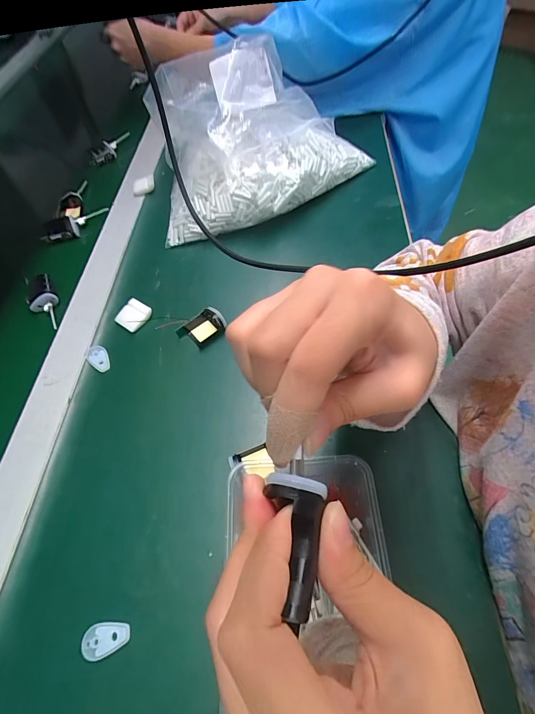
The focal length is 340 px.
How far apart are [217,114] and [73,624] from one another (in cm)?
53.7

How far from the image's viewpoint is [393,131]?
2.154ft

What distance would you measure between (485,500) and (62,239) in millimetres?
610

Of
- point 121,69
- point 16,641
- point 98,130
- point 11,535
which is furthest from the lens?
point 98,130

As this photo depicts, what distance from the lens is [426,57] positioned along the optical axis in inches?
22.77

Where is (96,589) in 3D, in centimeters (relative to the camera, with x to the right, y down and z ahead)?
(-14.1, 19.1, 27.9)

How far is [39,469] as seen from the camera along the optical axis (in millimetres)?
335

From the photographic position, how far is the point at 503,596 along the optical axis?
248mm

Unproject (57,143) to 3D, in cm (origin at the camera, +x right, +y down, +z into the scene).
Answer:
(-68.9, -70.0, 111.5)

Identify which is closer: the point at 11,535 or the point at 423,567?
the point at 423,567

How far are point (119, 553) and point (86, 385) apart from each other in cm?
17.8

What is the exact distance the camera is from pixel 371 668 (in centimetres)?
10.0

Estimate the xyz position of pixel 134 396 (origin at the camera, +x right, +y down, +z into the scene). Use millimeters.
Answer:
(-146, 43, 370)

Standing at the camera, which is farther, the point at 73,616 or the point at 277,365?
the point at 73,616

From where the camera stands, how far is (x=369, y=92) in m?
0.599

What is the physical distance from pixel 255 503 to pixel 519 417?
0.198 meters

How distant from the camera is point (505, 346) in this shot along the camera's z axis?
24.7cm

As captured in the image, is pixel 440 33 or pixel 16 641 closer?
pixel 16 641

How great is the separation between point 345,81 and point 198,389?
578mm

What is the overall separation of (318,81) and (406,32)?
149 millimetres

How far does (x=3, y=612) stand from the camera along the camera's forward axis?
10.88 inches

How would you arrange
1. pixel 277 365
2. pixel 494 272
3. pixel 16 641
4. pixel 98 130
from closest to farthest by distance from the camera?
1. pixel 277 365
2. pixel 494 272
3. pixel 16 641
4. pixel 98 130

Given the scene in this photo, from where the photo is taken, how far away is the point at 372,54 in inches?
21.42
